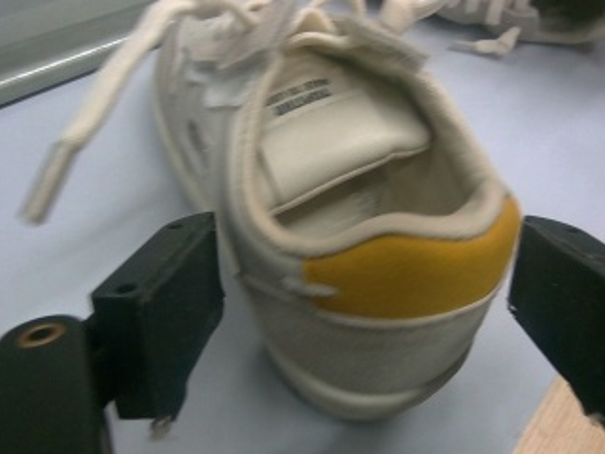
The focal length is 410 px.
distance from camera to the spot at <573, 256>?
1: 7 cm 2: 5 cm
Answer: 1
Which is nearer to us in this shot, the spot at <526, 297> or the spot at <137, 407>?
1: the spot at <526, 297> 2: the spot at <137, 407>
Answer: 2
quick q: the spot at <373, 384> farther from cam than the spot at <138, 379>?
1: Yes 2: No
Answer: 1
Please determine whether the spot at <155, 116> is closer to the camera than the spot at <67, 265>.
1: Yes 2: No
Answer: 2
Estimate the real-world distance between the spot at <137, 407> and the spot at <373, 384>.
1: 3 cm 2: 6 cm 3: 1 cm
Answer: 2
